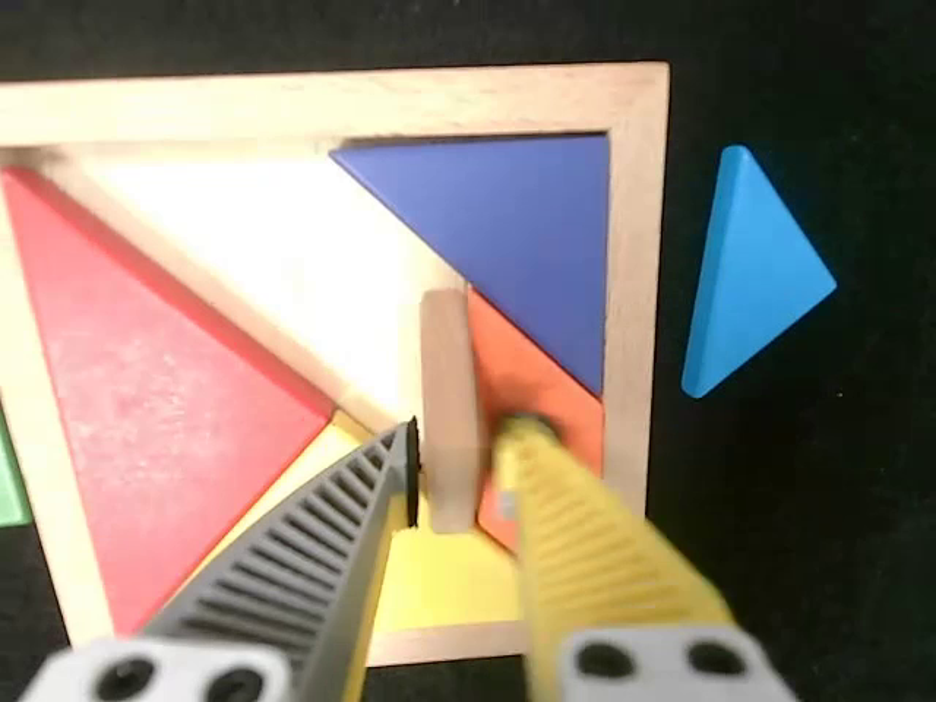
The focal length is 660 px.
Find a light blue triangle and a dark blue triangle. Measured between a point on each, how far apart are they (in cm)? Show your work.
Light blue triangle: at (746, 271), depth ≈ 11.7 cm
Dark blue triangle: at (505, 218), depth ≈ 11.3 cm
Offset in the image plane ≈ 4.3 cm
Depth offset = 11.7 - 11.3 = 0.4 cm
Straight-line distance = sqrt(offset in the image plane^2 + depth offset^2) = sqrt(4.3^2 + 0.4^2) = 4.3 cm
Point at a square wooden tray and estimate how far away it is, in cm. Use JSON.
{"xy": [639, 218], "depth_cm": 11.3}
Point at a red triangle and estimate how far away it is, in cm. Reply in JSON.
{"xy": [139, 397], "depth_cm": 11.9}
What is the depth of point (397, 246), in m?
0.12
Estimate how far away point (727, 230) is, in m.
0.12
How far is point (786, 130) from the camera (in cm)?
11.1
